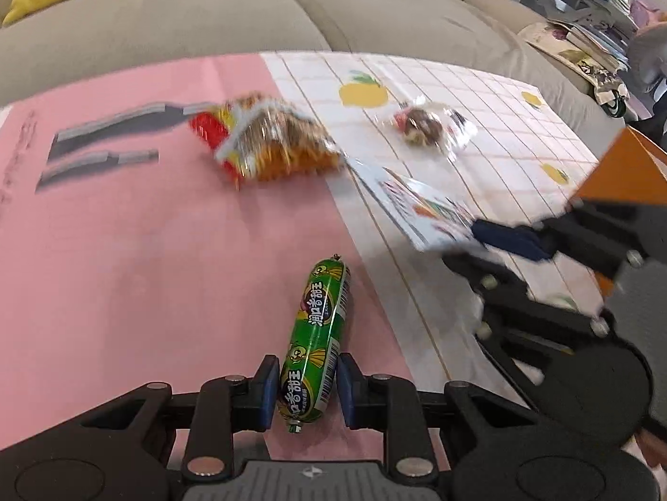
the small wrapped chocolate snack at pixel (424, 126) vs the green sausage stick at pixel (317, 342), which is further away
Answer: The small wrapped chocolate snack
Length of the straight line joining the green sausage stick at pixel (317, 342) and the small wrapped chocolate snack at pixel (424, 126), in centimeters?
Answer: 22.2 centimeters
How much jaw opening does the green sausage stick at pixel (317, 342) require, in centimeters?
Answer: 2.2 centimeters
